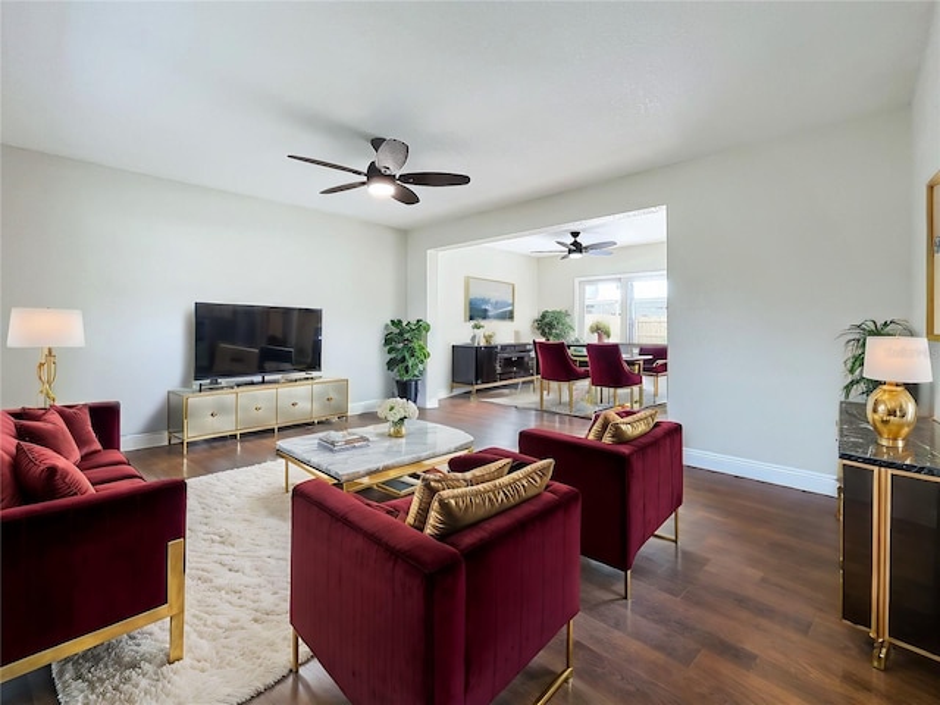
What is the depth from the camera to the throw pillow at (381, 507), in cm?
152.0
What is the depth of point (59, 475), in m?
1.480
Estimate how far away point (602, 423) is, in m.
2.291
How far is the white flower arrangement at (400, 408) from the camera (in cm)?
327.3
